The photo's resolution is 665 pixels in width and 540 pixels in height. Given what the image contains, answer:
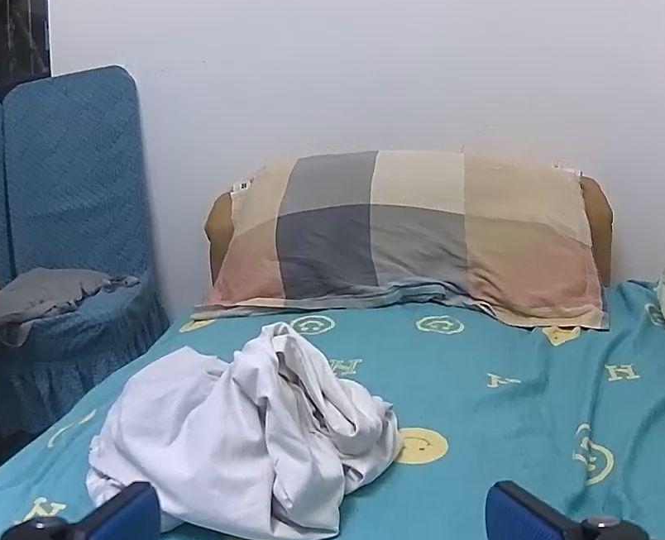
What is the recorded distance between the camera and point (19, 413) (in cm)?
110.7

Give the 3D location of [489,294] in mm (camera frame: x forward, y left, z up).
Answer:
(1030, -267, -39)

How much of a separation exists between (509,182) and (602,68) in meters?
0.406

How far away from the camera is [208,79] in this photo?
138.9 cm

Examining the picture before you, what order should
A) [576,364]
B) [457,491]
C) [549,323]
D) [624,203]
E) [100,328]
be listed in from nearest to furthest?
[457,491], [576,364], [549,323], [100,328], [624,203]

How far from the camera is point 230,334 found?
0.946 m

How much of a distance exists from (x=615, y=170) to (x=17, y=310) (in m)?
1.310

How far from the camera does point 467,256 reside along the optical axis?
3.521 ft

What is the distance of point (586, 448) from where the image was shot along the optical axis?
0.558 meters

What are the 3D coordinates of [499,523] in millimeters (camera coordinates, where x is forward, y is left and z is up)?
(125, -37, -55)

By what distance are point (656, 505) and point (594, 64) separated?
1.094 meters

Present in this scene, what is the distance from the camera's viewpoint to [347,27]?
1321 mm

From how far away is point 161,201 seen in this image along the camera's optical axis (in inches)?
57.61

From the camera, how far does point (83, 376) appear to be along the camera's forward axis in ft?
3.641

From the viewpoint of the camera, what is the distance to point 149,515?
12.0cm

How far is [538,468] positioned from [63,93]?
1.359 metres

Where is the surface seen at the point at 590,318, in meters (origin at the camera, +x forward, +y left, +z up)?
(0.926, -0.412, -0.070)

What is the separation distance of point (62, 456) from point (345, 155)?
33.19 inches

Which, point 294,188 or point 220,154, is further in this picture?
point 220,154

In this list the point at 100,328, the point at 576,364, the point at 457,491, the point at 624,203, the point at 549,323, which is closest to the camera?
the point at 457,491

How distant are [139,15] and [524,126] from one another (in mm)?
946

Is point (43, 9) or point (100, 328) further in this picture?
point (43, 9)
